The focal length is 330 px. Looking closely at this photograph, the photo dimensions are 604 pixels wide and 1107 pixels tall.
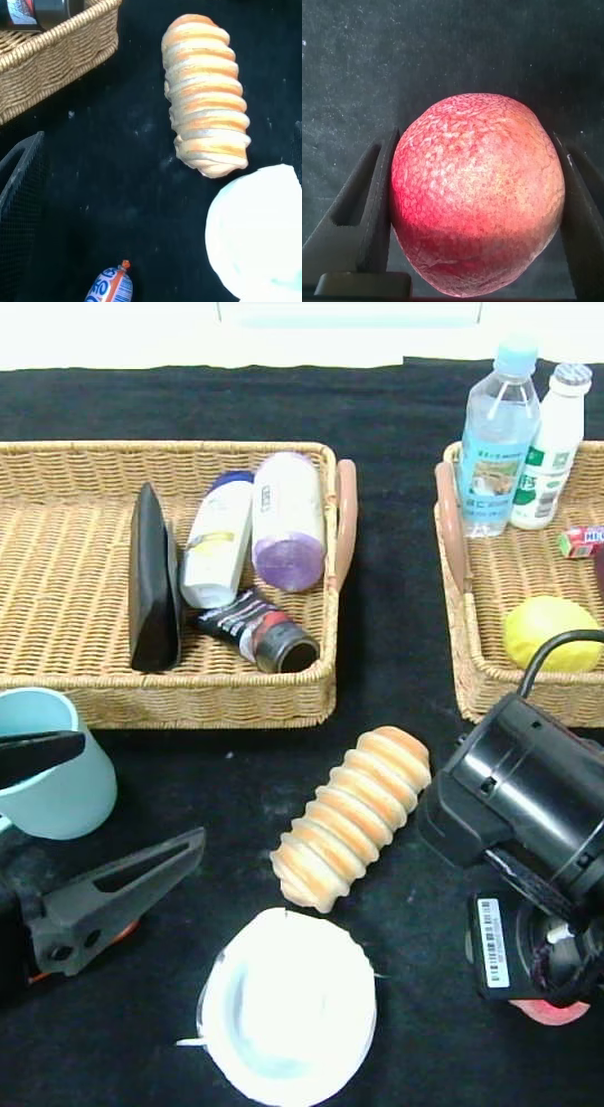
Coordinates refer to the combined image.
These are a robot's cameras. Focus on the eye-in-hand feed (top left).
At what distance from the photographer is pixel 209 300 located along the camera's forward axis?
0.773ft

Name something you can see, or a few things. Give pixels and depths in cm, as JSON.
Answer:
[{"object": "white round lid", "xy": [269, 238], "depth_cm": 25.0}, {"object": "ridged bread roll", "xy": [206, 91], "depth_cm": 25.1}, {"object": "orange sausage packet", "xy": [106, 298], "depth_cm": 20.2}]

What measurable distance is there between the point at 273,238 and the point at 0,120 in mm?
231

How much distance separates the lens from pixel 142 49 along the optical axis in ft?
0.995

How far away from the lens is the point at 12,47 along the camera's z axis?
0.279m

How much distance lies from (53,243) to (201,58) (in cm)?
18.0

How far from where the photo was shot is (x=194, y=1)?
0.333m

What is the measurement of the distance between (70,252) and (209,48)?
7.52 inches

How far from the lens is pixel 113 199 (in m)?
0.251

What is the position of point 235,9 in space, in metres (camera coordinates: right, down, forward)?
(0.087, -0.146, 0.337)

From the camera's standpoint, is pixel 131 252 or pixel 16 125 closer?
pixel 131 252

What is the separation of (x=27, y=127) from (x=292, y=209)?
0.222 meters

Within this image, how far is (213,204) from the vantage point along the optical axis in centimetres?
25.7

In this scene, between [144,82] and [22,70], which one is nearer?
[22,70]

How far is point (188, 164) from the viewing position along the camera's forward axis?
250 millimetres

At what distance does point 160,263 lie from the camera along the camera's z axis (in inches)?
9.44

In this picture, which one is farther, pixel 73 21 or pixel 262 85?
pixel 262 85

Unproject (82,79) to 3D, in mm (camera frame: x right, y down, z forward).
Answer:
(-61, -63, 284)
